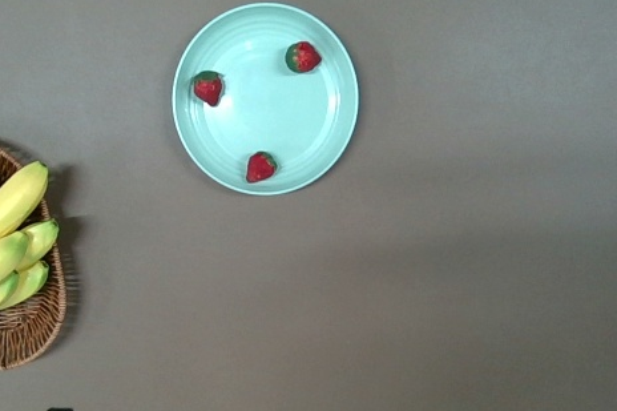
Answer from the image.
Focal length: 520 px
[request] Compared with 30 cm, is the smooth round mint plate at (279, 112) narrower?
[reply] yes
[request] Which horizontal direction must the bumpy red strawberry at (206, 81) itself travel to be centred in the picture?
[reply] right
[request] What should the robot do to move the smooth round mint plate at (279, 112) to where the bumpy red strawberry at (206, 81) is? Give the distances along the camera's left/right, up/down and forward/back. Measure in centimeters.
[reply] left by 7.7 cm, then up by 2.3 cm, then back by 3.3 cm
